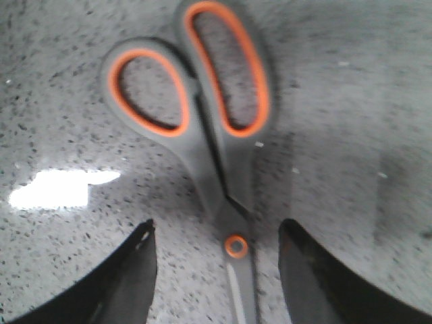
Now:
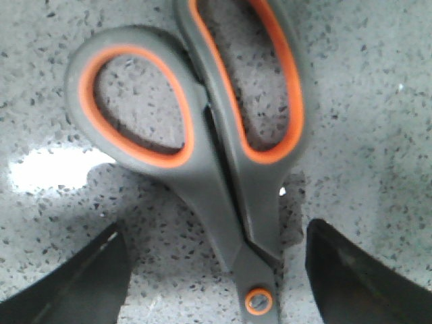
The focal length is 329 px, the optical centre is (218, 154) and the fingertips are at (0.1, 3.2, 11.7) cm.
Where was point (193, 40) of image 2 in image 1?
[188, 47]
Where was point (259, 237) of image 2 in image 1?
[236, 194]
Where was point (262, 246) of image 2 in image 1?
[239, 201]
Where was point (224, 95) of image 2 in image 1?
[210, 86]
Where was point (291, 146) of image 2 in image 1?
[259, 124]
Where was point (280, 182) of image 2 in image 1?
[251, 151]
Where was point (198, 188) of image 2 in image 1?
[190, 152]
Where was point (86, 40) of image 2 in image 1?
[114, 46]
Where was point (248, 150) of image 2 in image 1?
[228, 127]
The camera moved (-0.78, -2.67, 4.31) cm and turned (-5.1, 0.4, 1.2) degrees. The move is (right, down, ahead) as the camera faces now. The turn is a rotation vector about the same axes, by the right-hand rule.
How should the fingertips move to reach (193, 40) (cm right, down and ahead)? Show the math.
In image 1: (188, 47)
Lens distortion: small
Corrected for the turn = (188, 47) rotated by (5.1, -0.4, -1.2) degrees = (182, 14)
Disparity in y = 14 - 40 = -26 px
Pixels from centre = 14 - 154 = -140 px
Depth = (focal length * move down - pixels from centre * move ahead) / disparity = (329 * (-2.67) - (-140) * 4.31) / (-26) = (-878.43 - (-603.4)) / (-26) = -275.03 / (-26) = 10.6 cm
Right of the camera = (x - centre x) * depth / focal length = (193 - 218) * 10.6 / 329 = -0.8 cm
Down from the camera = (y - centre y) * depth / focal length = (40 - 154) * 10.6 / 329 = -3.7 cm
From the fingertips = (right, down, depth) - fingertips = (-0.8, -3.7, 10.6) - (0.1, 3.2, 11.7) = (-0.9, -6.9, -1.1) cm
Would closing now pinch that exact spot? no
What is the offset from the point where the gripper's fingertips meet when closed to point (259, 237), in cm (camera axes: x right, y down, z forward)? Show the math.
In image 1: (236, 194)
Lens distortion: small
Corrected for the turn = (236, 194) rotated by (5.1, -0.4, -1.2) degrees = (234, 164)
Disparity in y = 164 - 237 = -73 px
Pixels from centre = 164 - 154 = 10 px
Depth = (focal length * move down - pixels from centre * move ahead) / disparity = (329 * (-2.67) - 10 * 4.31) / (-73) = (-878.43 - 43.1) / (-73) = -921.53 / (-73) = 12.6 cm
Right of the camera = (x - centre x) * depth / focal length = (259 - 218) * 12.6 / 329 = 1.6 cm
Down from the camera = (y - centre y) * depth / focal length = (237 - 154) * 12.6 / 329 = 3.2 cm
From the fingertips = (right, down, depth) - fingertips = (1.6, 3.2, 12.6) - (0.1, 3.2, 11.7) = (1.5, 0.0, 0.9) cm
Would closing now pinch that exact spot? maybe
